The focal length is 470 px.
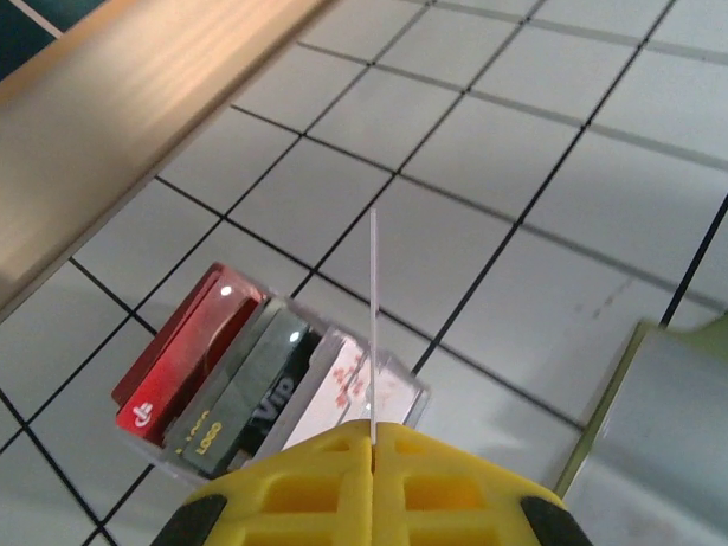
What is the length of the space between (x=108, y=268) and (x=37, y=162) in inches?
4.08

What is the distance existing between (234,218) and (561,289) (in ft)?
0.799

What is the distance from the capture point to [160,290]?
0.349 metres

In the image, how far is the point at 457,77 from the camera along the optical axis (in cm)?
39.8

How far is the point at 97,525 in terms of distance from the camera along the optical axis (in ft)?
0.878

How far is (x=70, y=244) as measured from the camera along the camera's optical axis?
408mm

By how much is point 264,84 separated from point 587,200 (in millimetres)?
314

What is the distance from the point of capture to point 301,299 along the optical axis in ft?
1.042

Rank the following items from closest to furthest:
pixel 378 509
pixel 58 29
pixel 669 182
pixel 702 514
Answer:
pixel 378 509 → pixel 702 514 → pixel 669 182 → pixel 58 29

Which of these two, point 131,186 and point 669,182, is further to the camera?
point 131,186

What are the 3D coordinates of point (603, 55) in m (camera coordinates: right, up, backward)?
(0.191, 0.174, -0.374)

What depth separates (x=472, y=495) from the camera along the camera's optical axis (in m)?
0.068

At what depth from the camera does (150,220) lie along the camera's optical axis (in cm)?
39.0

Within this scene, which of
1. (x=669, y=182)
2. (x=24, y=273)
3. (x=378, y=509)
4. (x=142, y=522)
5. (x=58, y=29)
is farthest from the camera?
(x=24, y=273)

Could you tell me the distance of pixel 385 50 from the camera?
443 millimetres

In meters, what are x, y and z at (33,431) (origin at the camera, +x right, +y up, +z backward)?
(-0.223, -0.107, -0.310)

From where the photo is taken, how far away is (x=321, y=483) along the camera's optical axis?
0.070m

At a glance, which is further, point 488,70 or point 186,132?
point 186,132

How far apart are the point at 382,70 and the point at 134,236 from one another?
0.261m

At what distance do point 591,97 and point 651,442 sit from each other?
25.2 cm

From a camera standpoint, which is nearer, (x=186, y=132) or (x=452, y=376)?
(x=452, y=376)

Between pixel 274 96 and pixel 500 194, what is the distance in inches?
9.47

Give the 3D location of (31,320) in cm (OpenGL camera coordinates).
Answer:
(-26.2, -3.7, -36.3)
